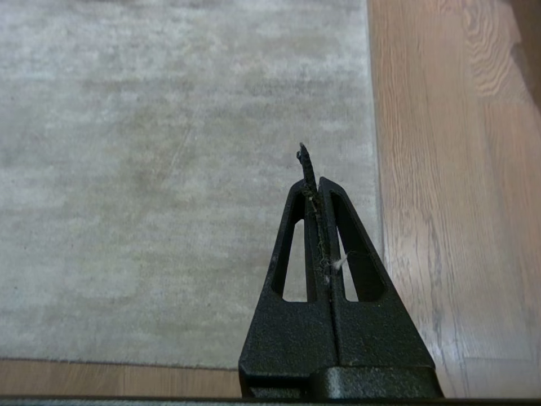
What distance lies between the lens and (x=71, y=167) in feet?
2.82

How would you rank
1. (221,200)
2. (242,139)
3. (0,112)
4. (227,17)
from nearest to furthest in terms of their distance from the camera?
(221,200) → (242,139) → (0,112) → (227,17)

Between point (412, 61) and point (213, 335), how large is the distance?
83.7 centimetres

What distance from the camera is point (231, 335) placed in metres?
0.69

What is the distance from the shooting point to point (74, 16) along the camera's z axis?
1.06 m

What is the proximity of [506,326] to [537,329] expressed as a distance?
0.06 metres

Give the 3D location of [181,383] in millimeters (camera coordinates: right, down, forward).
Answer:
(-163, 330, 666)

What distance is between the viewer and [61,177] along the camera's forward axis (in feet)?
2.79

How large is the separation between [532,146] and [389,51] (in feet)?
1.42

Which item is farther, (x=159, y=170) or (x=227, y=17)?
(x=227, y=17)

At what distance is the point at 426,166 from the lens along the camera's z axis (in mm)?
829

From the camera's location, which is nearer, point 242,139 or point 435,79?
point 242,139

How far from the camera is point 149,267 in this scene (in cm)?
75.3

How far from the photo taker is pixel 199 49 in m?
1.00

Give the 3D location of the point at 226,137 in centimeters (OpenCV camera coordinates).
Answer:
(-10.3, -15.3, 87.5)

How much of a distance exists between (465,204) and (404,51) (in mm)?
459

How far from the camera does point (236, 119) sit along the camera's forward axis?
896mm

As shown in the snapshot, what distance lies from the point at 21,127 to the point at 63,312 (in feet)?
1.58

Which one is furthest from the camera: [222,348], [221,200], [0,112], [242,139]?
[0,112]

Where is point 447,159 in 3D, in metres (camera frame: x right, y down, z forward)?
(0.411, -0.100, 0.833)

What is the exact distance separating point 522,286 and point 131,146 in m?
0.90

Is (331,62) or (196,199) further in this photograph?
(331,62)

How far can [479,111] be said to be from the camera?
34.93 inches
